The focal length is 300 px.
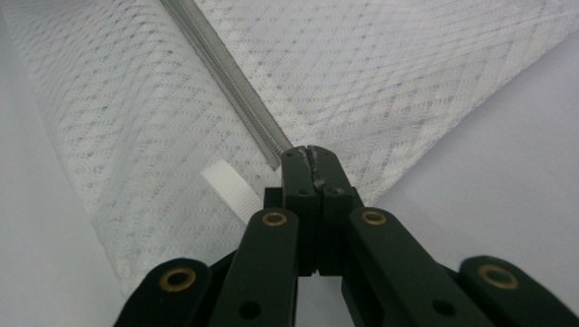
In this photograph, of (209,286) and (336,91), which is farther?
(336,91)

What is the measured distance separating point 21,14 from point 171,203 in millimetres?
192

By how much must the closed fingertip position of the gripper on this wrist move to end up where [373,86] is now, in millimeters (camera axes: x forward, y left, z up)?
(5, -25, 39)

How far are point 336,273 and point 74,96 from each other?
158 mm

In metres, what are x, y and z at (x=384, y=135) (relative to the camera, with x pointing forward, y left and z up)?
(0.101, -0.033, 0.010)

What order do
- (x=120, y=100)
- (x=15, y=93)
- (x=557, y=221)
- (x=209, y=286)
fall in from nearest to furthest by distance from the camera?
(x=209, y=286)
(x=557, y=221)
(x=120, y=100)
(x=15, y=93)

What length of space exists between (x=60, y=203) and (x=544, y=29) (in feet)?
0.735

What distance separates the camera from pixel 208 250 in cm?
9.6

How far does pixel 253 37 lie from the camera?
15.0 centimetres

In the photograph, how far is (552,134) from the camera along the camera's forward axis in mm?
109

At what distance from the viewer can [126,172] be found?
108 millimetres

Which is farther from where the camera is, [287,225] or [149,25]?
[149,25]

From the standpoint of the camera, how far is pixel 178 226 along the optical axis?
9.8cm

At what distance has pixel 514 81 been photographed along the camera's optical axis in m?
0.119

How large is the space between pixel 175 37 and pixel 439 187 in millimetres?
143

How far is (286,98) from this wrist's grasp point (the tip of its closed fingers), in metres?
0.037

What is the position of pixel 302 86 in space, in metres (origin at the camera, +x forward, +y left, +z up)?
(0.125, -0.006, 0.033)

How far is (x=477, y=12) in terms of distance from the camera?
138mm

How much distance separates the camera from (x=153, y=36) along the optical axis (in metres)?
0.156

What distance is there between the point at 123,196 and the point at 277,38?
101 mm

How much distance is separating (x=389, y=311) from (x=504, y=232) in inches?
2.89

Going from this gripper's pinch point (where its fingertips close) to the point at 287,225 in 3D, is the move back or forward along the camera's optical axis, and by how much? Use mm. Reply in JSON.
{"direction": "back", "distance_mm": 44}

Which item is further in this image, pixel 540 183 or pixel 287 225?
pixel 540 183

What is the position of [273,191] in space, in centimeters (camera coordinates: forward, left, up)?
(9.0, 0.4, -0.8)

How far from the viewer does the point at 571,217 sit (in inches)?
3.85

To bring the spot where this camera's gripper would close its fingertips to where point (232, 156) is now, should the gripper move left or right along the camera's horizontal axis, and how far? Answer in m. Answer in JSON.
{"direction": "left", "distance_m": 0.029}

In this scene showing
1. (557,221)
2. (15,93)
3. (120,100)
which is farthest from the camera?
(15,93)
